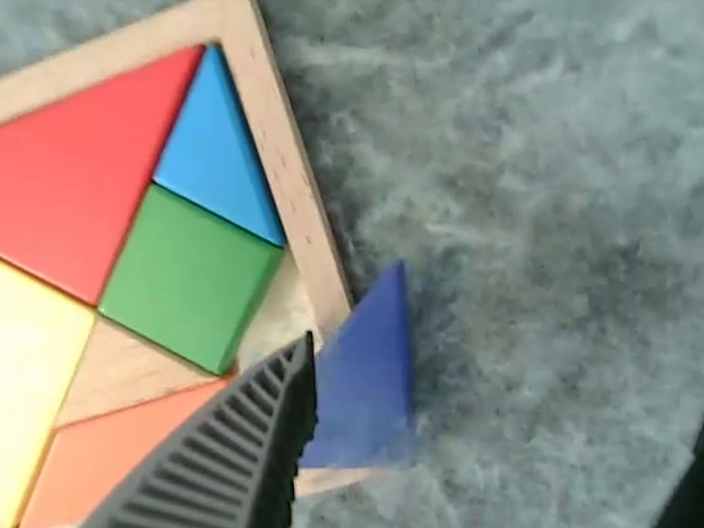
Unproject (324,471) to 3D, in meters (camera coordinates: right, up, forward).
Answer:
(-0.007, -0.053, 0.150)

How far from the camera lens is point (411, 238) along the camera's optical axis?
14.6 centimetres

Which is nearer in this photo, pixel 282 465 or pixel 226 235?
pixel 282 465

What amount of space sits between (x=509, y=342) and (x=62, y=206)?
0.114 metres

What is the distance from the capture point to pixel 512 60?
0.139 metres

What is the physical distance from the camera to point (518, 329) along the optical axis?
0.144 meters

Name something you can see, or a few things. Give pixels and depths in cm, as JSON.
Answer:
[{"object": "green square", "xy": [187, 277], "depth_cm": 14.6}, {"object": "light blue triangle", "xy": [212, 147], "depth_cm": 14.3}, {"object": "square wooden tray", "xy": [282, 139], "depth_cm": 14.1}, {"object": "dark blue triangle", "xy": [365, 370], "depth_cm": 14.0}, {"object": "red triangle", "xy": [67, 166], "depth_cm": 14.8}]

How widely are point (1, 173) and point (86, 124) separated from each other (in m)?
0.025

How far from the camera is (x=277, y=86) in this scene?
0.140 m

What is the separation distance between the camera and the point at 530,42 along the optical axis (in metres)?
0.138

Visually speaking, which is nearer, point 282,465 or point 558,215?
point 282,465

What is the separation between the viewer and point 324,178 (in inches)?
5.81

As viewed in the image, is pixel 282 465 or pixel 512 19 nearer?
pixel 282 465

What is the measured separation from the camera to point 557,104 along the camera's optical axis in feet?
0.453

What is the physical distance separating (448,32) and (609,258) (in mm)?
65

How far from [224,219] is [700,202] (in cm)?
11.1

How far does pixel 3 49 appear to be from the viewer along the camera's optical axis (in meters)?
0.158

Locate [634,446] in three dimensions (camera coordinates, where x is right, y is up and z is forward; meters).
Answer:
(0.069, -0.045, 0.143)
